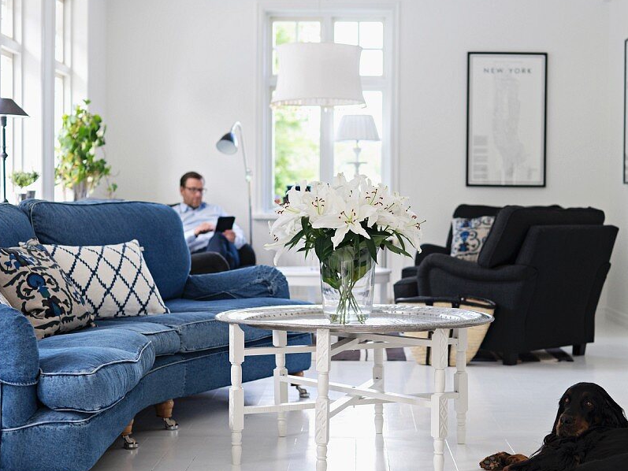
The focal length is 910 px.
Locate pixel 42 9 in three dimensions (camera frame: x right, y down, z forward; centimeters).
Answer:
(-184, -153, 630)

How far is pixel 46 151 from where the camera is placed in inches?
255

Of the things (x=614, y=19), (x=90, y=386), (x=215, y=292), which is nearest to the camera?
(x=90, y=386)

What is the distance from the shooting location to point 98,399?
2.65 metres

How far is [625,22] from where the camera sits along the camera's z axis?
280 inches

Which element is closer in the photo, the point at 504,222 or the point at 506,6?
the point at 504,222

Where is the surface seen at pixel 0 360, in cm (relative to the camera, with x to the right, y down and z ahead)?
(-87, 35, 257)

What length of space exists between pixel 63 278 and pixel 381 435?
136 centimetres

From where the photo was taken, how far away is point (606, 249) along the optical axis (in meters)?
5.32

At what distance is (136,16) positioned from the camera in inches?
308

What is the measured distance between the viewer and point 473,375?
4.85 metres

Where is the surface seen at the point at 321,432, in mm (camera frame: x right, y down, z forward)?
(25, 624, 2880)

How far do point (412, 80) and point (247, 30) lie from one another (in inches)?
57.7

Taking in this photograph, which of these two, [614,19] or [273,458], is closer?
[273,458]

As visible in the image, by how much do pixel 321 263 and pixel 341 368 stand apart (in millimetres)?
2156

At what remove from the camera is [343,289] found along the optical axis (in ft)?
9.88

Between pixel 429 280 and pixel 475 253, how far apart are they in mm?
1050

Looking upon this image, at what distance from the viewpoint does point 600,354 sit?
18.4 ft

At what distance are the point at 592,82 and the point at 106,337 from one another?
5.68 meters

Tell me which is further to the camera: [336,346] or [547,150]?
[547,150]

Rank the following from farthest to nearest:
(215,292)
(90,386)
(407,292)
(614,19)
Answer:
1. (614,19)
2. (407,292)
3. (215,292)
4. (90,386)

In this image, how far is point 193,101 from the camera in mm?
7817

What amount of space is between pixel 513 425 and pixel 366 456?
0.77 metres
